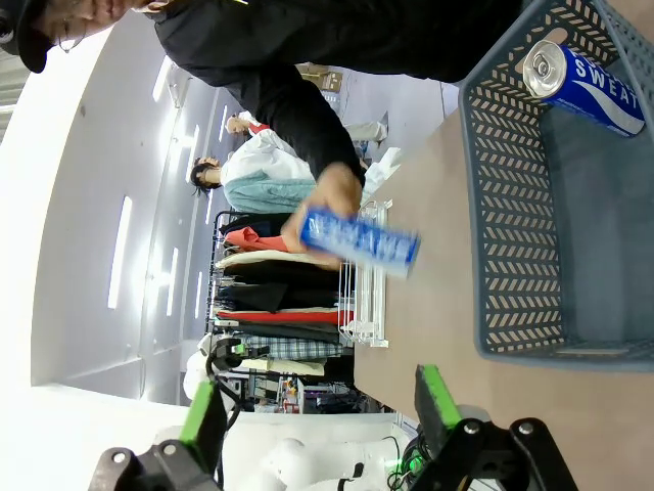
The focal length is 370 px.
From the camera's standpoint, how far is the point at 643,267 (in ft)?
0.893

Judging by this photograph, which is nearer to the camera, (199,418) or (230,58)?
(199,418)

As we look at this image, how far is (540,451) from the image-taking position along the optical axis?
7.5 cm

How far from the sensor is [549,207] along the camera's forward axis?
1.355 feet

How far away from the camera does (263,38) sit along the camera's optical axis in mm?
548

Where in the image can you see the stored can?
(582,77)

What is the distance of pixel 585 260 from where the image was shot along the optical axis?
0.355 m

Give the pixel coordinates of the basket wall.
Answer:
(511, 205)

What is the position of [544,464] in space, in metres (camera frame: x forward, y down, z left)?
(0.071, 0.052, -0.056)

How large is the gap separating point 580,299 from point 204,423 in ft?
1.383

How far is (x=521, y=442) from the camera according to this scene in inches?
3.13

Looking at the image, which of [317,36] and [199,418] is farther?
[317,36]

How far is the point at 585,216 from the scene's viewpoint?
35.6cm

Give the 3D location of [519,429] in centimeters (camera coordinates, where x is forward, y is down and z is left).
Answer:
(8.5, 4.7, -5.4)

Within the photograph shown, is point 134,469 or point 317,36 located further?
point 317,36

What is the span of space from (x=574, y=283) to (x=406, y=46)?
488mm

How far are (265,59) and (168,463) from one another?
646 millimetres

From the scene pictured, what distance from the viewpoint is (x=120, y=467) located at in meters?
0.076

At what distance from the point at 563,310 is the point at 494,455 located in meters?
0.398

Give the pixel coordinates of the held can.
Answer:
[360,240]
